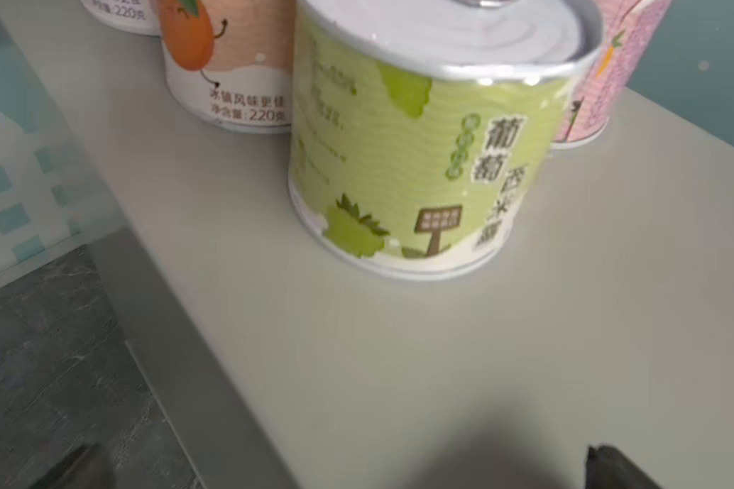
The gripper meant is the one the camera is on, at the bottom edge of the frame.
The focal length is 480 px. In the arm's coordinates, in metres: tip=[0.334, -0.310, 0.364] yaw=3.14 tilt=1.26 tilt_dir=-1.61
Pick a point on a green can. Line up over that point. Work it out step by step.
Green can: pixel (427, 110)
Where the gripper would land: (337, 487)
Gap right in the picture ≈ 0.013 m
Gap up in the picture ≈ 0.050 m
Picture right, in the arm's axes = (cos(yaw), sin(yaw)) = (cos(3.14), sin(3.14)) = (-1.000, 0.002)
Picture up, in the arm's axes = (-sin(yaw), cos(yaw)) = (-0.002, -1.000)
Move = gap right × picture right + gap up × picture up = 0.013 × (-1.000, 0.002) + 0.050 × (-0.002, -1.000) = (-0.013, -0.050) m
New position = tip + move = (0.334, -0.310) + (-0.013, -0.050) = (0.321, -0.360) m
Distance to move = √((-0.013)² + (-0.050)²) = 0.052 m
Lined up to begin with (within 0.02 m)? 0.052 ≥ 0.02, so no
